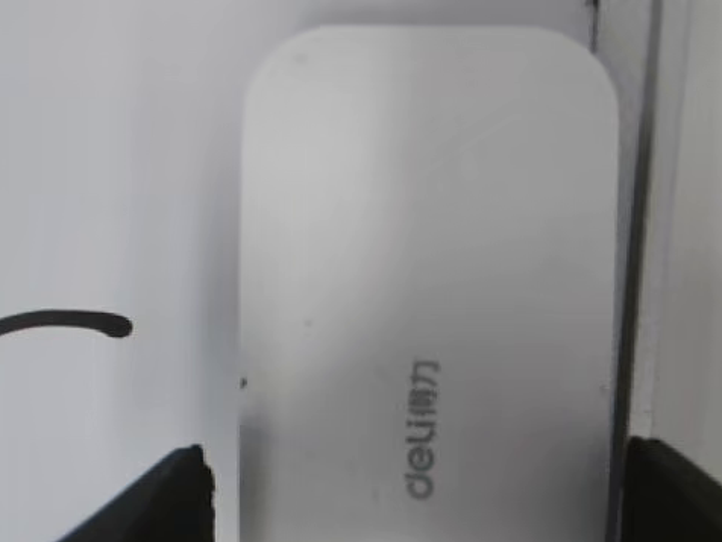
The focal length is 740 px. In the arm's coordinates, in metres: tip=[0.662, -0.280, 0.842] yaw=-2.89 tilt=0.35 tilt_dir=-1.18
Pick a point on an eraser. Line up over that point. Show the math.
Eraser: pixel (425, 304)
Going straight down, the gripper lands at: (414, 480)
Gap right in the image ≈ 0.002 m
Gap up in the image ≈ 0.029 m
Image right, in the arm's axes = (cos(yaw), sin(yaw)) = (cos(-2.89), sin(-2.89)) = (-0.969, -0.249)
Image up, in the arm's axes = (-sin(yaw), cos(yaw)) = (0.249, -0.969)
Move = gap right × image right + gap up × image up = 0.002 × (-0.969, -0.249) + 0.029 × (0.249, -0.969) = (0.005, -0.029) m
Target = tip + move = (0.662, -0.280) + (0.005, -0.029) = (0.667, -0.309) m
Length of the move = √(0.005² + (-0.029)²) = 0.029 m
Already lined up (within 0.02 m)? 0.029 ≥ 0.02, so no
